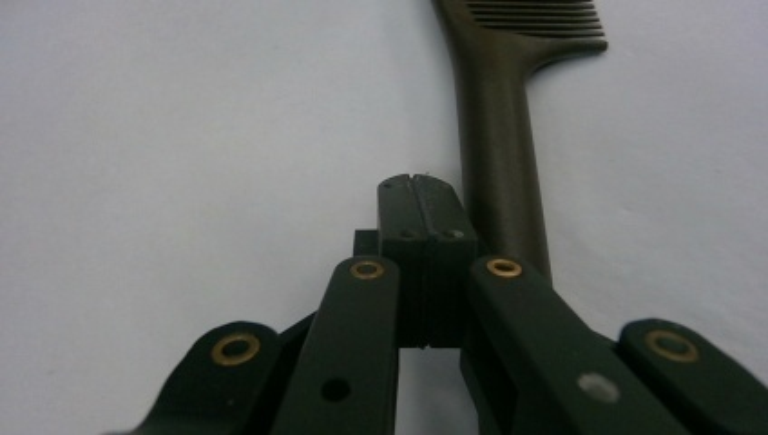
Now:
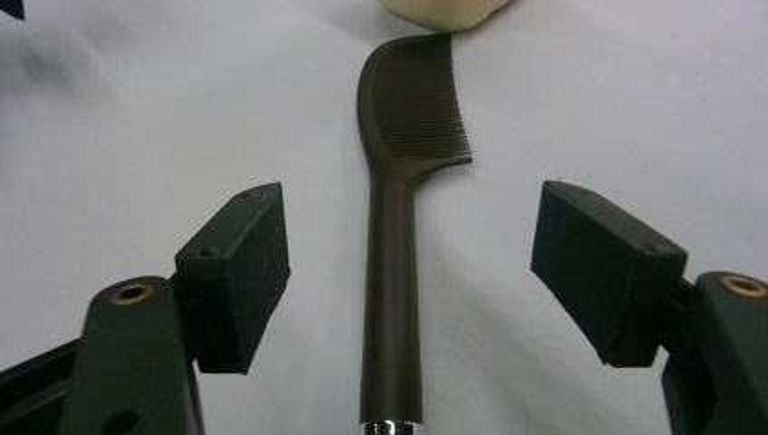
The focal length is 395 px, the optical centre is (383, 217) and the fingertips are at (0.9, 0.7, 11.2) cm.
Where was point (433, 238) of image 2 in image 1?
[554, 154]
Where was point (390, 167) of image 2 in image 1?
[484, 48]
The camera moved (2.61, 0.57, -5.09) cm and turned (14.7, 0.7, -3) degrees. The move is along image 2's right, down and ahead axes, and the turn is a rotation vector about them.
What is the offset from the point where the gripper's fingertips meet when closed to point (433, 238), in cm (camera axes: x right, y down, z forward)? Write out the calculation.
In image 1: (554, 154)
Lens distortion: small
With the camera's turn undone = (554, 154) rotated by (-14.7, -0.7, 3) degrees = (548, 265)
Parallax in x = 548 − 433 = 115 px
Pixels from centre = 548 − 383 = 165 px
Depth = (focal length × move right − pixels from centre × move ahead) / parallax = (395 × 2.61 − 165 × (-5.09)) / 115 = (1030.95 − (-839.85)) / 115 = 1870.8 / 115 = 16.3 cm
Right of the camera = (x − centre x) × depth / focal length = (433 − 383) × 16.3 / 395 = 2.1 cm
Down from the camera = (y − centre y) × depth / focal length = (238 − 217) × 16.3 / 395 = 0.9 cm
Offset = (right, down, depth) − fingertips = (2.1, 0.9, 16.3) − (0.9, 0.7, 11.2) = (1.2, 0.2, 5.1) cm
Would closing now pinch that exact spot? no
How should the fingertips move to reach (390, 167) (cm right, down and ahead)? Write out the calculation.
In image 1: (484, 48)
Lens distortion: small
With the camera's turn undone = (484, 48) rotated by (-14.7, -0.7, 3) degrees = (478, 163)
Parallax in x = 478 − 390 = 88 px
Pixels from centre = 478 − 383 = 95 px
Depth = (focal length × move right − pixels from centre × move ahead) / parallax = (395 × 2.61 − 95 × (-5.09)) / 88 = (1030.95 − (-483.55)) / 88 = 1514.5 / 88 = 17.2 cm
Right of the camera = (x − centre x) × depth / focal length = (390 − 383) × 17.2 / 395 = 0.3 cm
Down from the camera = (y − centre y) × depth / focal length = (167 − 217) × 17.2 / 395 = -2.2 cm
Offset = (right, down, depth) − fingertips = (0.3, -2.2, 17.2) − (0.9, 0.7, 11.2) = (-0.6, -2.9, 6.0) cm
Would closing now pinch that exact spot? no
